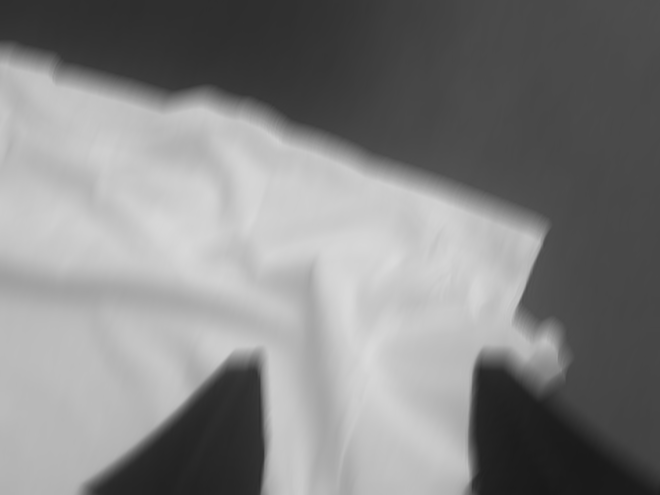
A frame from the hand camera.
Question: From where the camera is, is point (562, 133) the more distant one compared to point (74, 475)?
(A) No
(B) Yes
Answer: B

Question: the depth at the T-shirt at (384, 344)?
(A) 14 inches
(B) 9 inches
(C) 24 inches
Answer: A

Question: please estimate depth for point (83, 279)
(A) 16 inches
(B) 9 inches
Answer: A

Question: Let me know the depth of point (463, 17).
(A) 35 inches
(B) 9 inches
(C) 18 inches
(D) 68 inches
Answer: C

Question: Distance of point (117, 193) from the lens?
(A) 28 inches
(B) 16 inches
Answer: B

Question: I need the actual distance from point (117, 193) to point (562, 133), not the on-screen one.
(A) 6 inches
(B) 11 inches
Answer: B

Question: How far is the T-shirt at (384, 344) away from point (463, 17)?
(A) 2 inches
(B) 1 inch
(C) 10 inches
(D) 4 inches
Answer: C

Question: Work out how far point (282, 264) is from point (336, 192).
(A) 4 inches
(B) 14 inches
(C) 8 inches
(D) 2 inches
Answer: D

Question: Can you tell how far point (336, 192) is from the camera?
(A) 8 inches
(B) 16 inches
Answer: B

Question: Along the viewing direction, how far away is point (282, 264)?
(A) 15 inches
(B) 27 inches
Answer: A

